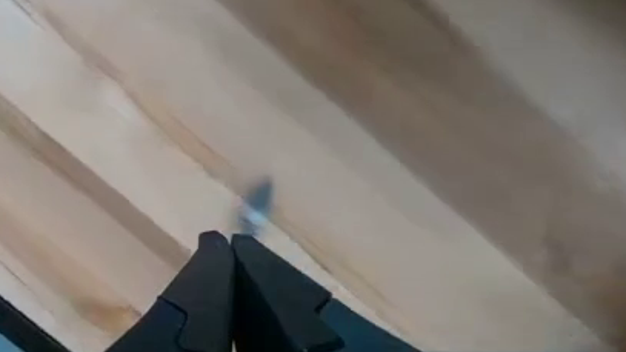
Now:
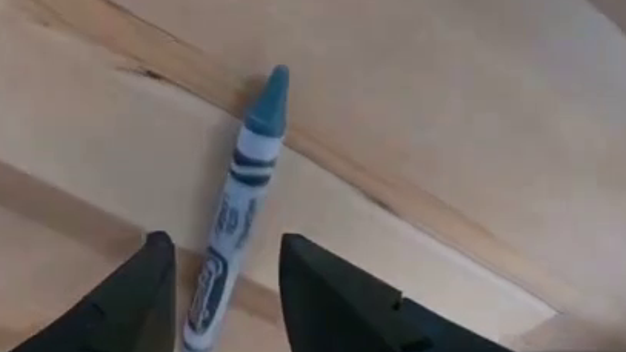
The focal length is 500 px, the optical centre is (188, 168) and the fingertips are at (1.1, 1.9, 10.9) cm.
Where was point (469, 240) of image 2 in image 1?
[364, 291]
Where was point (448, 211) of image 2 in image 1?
[354, 273]
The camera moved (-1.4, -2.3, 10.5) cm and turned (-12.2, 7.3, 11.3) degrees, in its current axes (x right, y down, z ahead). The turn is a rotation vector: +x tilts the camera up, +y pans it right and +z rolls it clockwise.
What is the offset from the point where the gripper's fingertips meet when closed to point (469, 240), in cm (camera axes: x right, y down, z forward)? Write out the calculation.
Same point in image 1: (364, 291)
Lens distortion: small
With the camera's turn undone = (364, 291) rotated by (12.2, -7.3, -11.3) degrees = (301, 152)
Parallax in x = 301 - 469 = -168 px
Pixels from centre = 301 - 188 = 113 px
Depth = (focal length · move right - pixels from centre · move ahead) / parallax = (500 · (-1.4) - 113 · 10.5) / (-168) = (-700 - 1186.5) / (-168) = -1886.5 / (-168) = 11.2 cm
Right of the camera = (x - centre x) · depth / focal length = (469 - 188) · 11.2 / 500 = 6.3 cm
Down from the camera = (y - centre y) · depth / focal length = (240 - 168) · 11.2 / 500 = 1.6 cm
From the fingertips = (right, down, depth) - fingertips = (6.3, 1.6, 11.2) - (1.1, 1.9, 10.9) = (5.2, -0.3, 0.3) cm
Between the fingers? no
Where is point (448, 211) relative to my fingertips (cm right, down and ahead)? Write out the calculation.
Same point in image 1: (354, 273)
Lens distortion: small
With the camera's turn undone = (354, 273) rotated by (12.2, -7.3, -11.3) degrees = (290, 137)
Parallax in x = 290 - 448 = -158 px
Pixels from centre = 290 - 188 = 102 px
Depth = (focal length · move right - pixels from centre · move ahead) / parallax = (500 · (-1.4) - 102 · 10.5) / (-158) = (-700 - 1071) / (-158) = -1771 / (-158) = 11.2 cm
Right of the camera = (x - centre x) · depth / focal length = (448 - 188) · 11.2 / 500 = 5.8 cm
Down from the camera = (y - centre y) · depth / focal length = (211 - 168) · 11.2 / 500 = 1.0 cm
From the fingertips = (right, down, depth) - fingertips = (5.8, 1.0, 11.2) - (1.1, 1.9, 10.9) = (4.7, -0.9, 0.3) cm
Between the fingers? maybe
